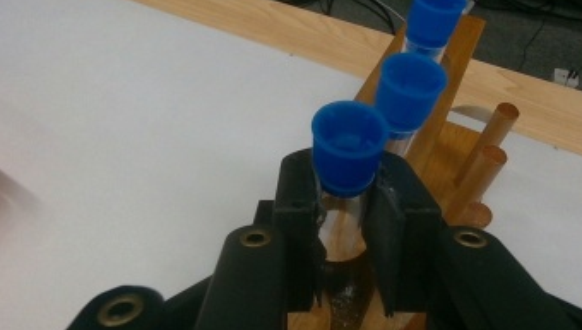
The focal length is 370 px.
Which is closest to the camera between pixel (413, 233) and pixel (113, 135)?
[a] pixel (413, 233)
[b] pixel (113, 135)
[a] pixel (413, 233)
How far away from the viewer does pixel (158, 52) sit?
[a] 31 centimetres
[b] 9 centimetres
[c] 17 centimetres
[a] 31 centimetres
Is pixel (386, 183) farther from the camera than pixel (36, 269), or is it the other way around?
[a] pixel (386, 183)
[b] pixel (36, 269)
[b] pixel (36, 269)
